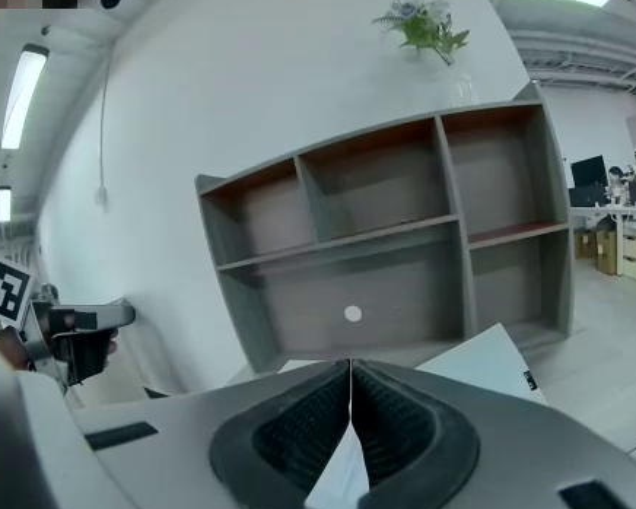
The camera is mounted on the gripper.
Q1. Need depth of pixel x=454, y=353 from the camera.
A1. roughly 34.6 centimeters

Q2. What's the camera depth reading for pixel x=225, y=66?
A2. roughly 64.5 centimeters

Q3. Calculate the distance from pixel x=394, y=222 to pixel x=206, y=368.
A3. roughly 101.7 centimeters

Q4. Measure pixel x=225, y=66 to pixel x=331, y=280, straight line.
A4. roughly 85.1 centimeters

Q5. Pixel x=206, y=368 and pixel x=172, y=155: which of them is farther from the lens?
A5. pixel x=206, y=368

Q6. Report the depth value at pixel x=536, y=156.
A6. roughly 33.2 centimeters

